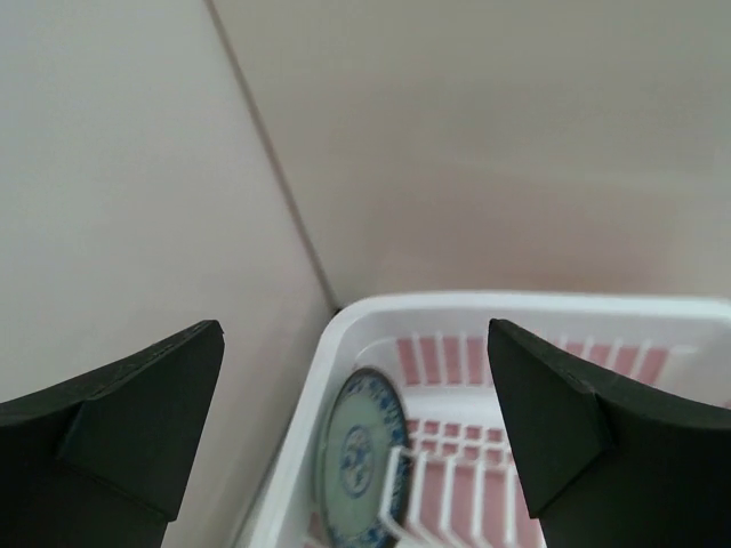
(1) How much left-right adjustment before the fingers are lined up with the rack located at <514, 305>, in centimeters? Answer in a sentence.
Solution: Seen from the wrist camera, the rack located at <514, 305> is offset from the fingertips by 11.8 centimeters to the right.
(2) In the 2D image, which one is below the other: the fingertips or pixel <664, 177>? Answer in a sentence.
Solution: The fingertips appear below pixel <664, 177> in the 2D image.
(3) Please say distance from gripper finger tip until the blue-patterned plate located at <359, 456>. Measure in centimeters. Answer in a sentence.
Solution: The straight-line distance between the gripper tips and the blue-patterned plate located at <359, 456> is 23.8 centimeters.
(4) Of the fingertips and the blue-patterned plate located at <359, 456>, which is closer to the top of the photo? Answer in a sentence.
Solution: The fingertips are nearer the top of the photo than the blue-patterned plate located at <359, 456>.
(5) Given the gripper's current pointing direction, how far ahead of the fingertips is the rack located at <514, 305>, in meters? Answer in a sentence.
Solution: The forward offset of the rack located at <514, 305> from the gripper's fingertips along the gripper's axis is 0.119 meters.
